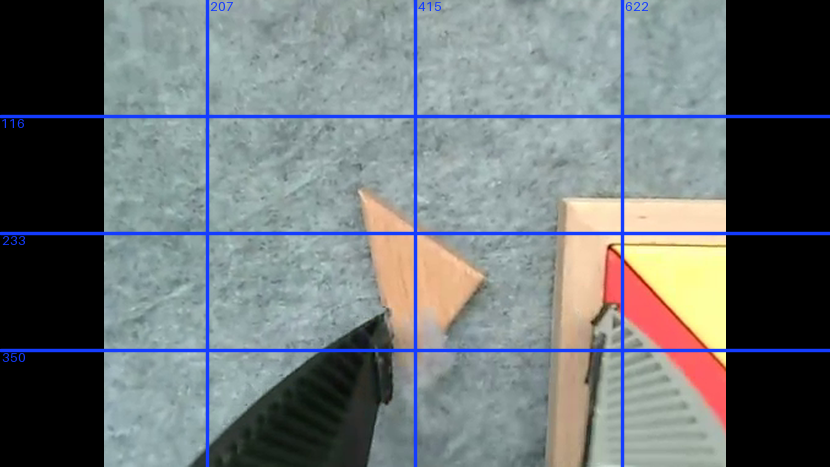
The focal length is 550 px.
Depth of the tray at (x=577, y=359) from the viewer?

Approx. 0.128 meters

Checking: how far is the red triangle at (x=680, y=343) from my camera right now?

Approx. 0.125 meters

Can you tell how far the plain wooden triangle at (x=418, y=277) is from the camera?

Approx. 0.133 meters

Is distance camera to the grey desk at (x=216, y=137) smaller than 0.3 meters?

Yep

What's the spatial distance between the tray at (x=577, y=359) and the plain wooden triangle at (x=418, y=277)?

Approx. 0.042 meters

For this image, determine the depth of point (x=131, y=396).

Approx. 0.146 meters

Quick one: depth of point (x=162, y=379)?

Approx. 0.145 meters

